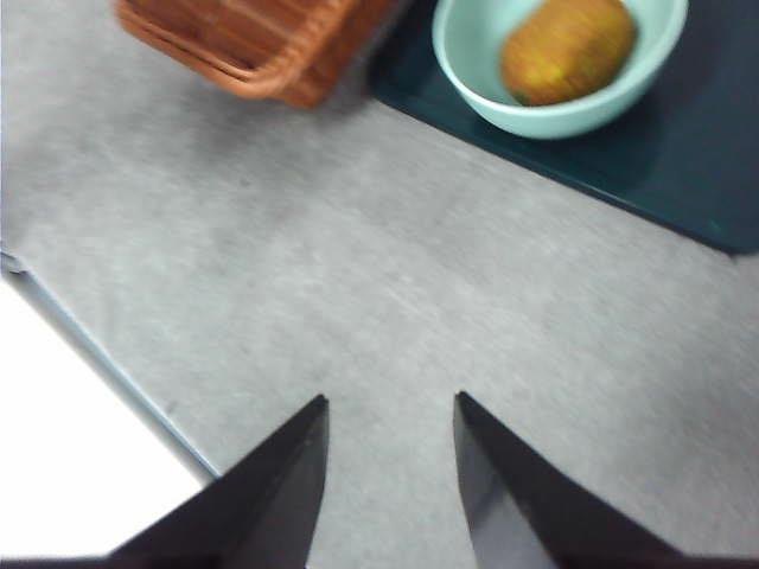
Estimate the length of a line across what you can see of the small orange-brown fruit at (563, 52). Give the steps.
True span ≈ 6.6 cm
Edges: (502, 52), (629, 52)
Span in the image = 629 - 502 = 127 px
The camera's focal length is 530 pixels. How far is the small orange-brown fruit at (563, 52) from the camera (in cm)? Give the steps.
Depth = focal length × true span / span in the image = 530 × 6.6 / 127 = 27.5 cm
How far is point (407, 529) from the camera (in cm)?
27.3
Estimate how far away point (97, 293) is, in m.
0.393
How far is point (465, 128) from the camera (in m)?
0.331
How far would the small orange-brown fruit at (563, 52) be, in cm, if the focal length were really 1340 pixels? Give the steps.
Depth = focal length × true span / span in the image = 1340 × 6.6 / 127 = 69.6 cm
